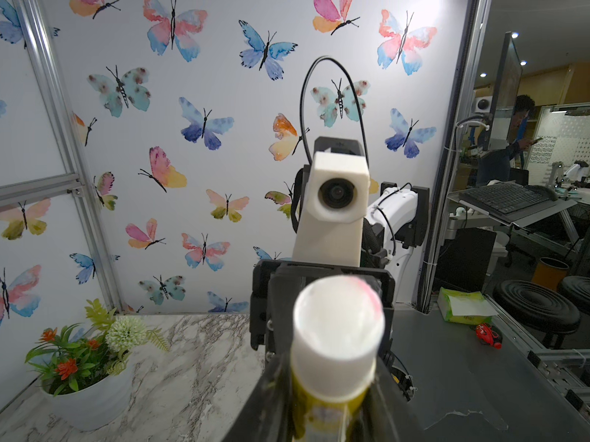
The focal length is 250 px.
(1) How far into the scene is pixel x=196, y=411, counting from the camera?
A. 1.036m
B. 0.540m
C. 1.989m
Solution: B.
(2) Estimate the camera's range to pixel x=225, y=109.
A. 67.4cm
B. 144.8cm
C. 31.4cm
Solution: A.
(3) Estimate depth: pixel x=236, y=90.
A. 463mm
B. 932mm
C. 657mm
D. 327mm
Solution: C.
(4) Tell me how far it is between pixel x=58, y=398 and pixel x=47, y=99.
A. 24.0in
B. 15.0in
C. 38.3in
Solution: A.
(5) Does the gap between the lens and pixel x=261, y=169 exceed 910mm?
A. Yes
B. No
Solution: B.
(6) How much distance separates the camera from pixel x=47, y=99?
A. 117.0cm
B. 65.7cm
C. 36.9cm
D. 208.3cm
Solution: B.
